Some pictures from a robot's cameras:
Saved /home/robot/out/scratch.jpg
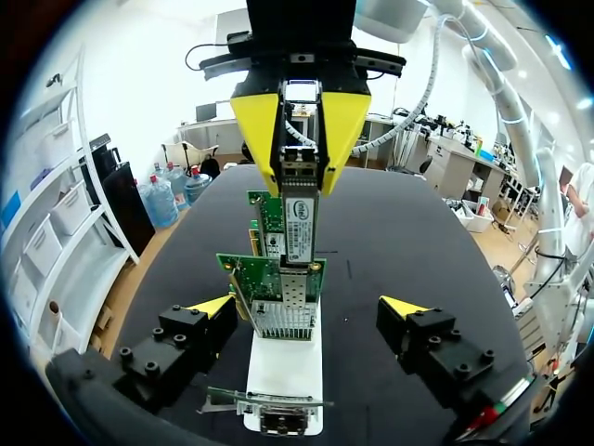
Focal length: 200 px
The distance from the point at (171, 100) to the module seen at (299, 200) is 288.9 centimeters.
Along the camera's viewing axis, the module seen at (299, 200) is 9.4 centimeters out.
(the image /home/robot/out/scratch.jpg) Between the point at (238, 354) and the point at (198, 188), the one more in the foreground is the point at (238, 354).
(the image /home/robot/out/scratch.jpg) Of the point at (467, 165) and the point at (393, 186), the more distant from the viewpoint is the point at (467, 165).
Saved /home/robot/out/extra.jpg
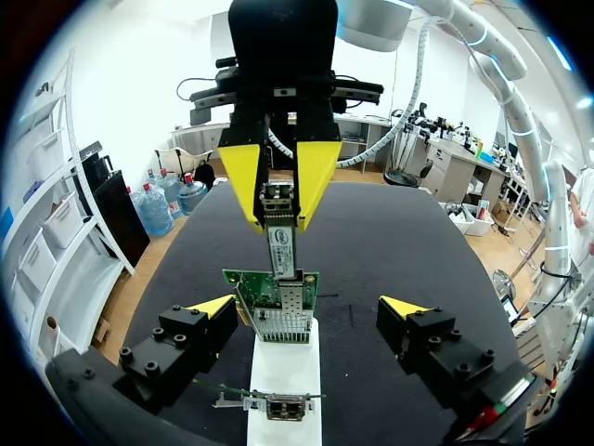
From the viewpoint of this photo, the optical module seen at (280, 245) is 10.9 centimeters away.
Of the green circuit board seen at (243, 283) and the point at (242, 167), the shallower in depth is the point at (242, 167).
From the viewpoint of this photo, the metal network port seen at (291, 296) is 13.9 centimeters away.
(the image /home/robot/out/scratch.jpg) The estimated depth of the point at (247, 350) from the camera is 18.8 centimeters.
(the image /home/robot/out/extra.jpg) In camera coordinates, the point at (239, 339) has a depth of 21.2 centimeters.
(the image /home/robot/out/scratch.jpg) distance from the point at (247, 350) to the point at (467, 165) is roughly 220.5 centimeters
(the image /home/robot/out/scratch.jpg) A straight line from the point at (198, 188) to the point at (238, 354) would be 148.8 centimeters long.
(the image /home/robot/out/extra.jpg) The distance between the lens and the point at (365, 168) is 268.7 centimeters.
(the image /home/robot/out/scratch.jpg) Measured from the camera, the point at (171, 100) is 169.1 centimeters away.
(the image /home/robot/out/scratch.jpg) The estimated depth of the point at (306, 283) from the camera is 12.1 centimeters.
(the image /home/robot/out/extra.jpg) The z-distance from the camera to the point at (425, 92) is 194.7 centimeters.
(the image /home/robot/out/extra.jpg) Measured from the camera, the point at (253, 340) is 21.3 centimeters away.
